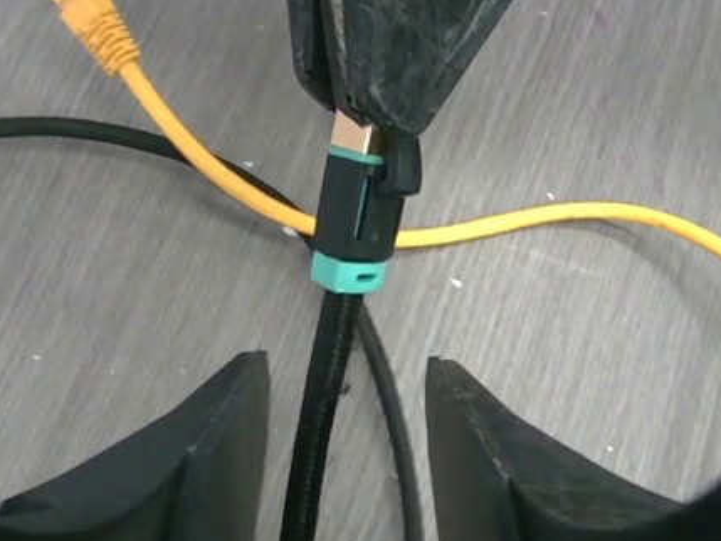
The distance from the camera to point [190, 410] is 110 mm.
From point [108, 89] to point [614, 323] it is 203 mm.
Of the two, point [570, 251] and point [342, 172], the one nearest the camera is point [342, 172].
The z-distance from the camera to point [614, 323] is 261 mm.
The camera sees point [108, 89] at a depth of 268 mm.
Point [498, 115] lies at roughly 277 mm from the camera.
